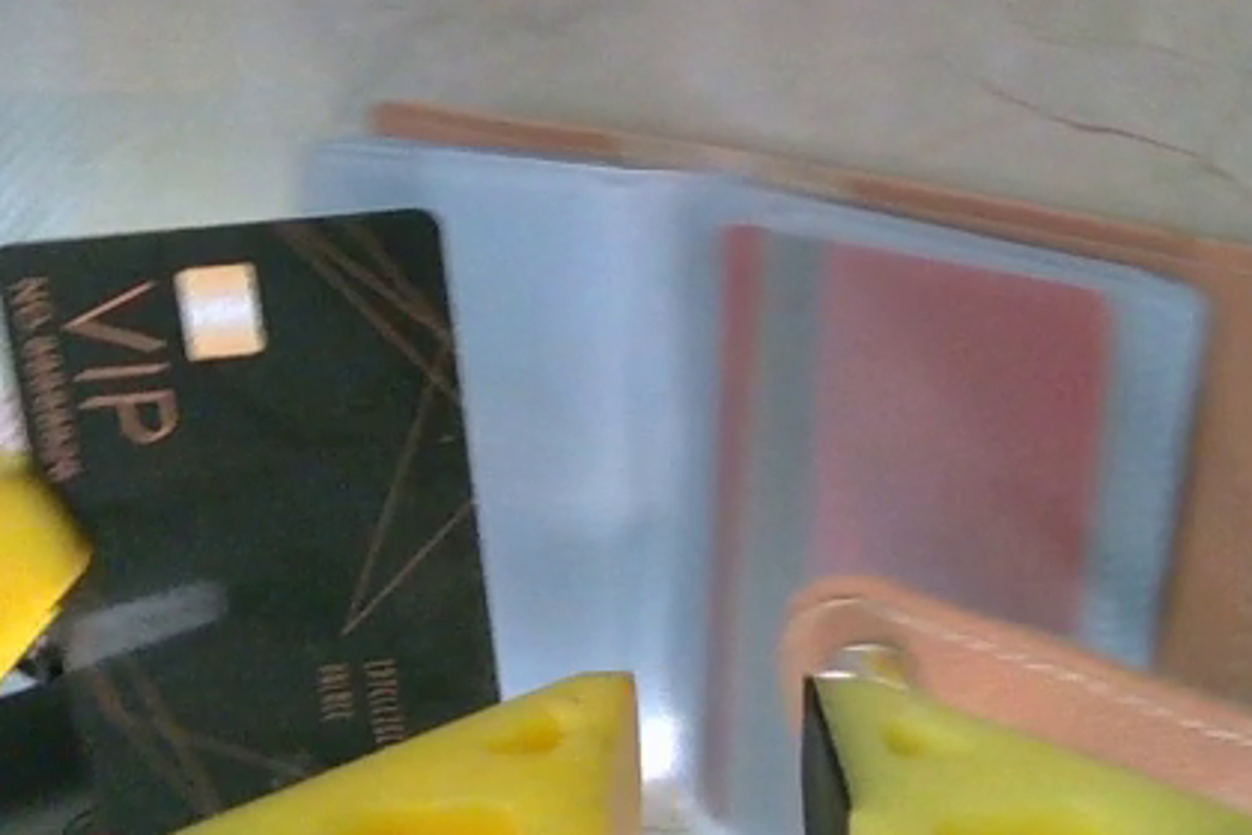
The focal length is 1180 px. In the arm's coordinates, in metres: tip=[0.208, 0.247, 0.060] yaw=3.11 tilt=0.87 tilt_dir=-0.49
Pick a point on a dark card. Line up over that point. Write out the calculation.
Dark card: pixel (236, 392)
Spot straight below the gripper: (1008, 602)
Offset right in the picture ~ -0.077 m
Offset up in the picture ~ 0.019 m
Picture right, in the arm's axes = (cos(yaw), sin(yaw)) = (cos(3.11), sin(3.11)) = (-1.000, 0.032)
Picture up, in the arm's axes = (-sin(yaw), cos(yaw)) = (-0.032, -1.000)
Move = offset right * picture right + offset up * picture up = -0.077 * (-1.000, 0.032) + 0.019 * (-0.032, -1.000) = (0.076, -0.021) m
Target = tip + move = (0.208, 0.247) + (0.076, -0.021) = (0.284, 0.226) m
Distance to move = sqrt(0.076**2 + (-0.021)**2) = 0.079 m
Lined up before the move (within 0.02 m)? 0.079 >= 0.02, so no
